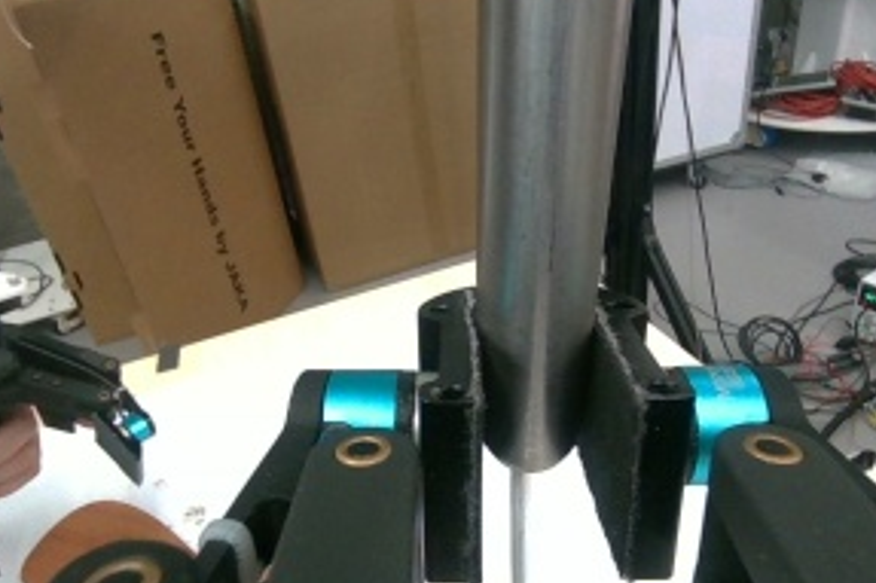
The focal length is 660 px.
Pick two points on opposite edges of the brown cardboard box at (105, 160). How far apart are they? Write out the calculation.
Physical size ~ 59.5 cm
Edge pixels: (20, 182), (257, 122)
Size in the image = sqrt((257 - 20)**2 + (182 - 122)**2) = 244 px
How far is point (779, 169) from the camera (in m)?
2.486
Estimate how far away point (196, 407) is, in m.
0.582
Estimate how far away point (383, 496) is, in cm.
6.3
